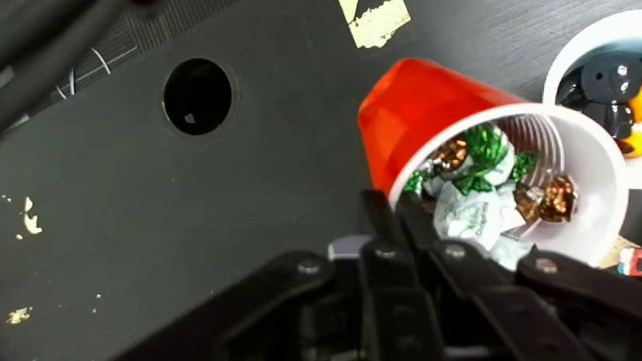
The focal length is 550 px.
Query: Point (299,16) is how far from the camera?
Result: Approx. 48.3 cm.
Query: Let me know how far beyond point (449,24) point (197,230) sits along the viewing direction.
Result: Approx. 8.2 cm.
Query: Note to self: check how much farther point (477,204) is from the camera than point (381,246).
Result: Approx. 6.9 cm.
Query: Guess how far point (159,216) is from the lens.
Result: Approx. 54.0 cm.
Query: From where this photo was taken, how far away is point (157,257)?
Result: Approx. 54.4 cm.
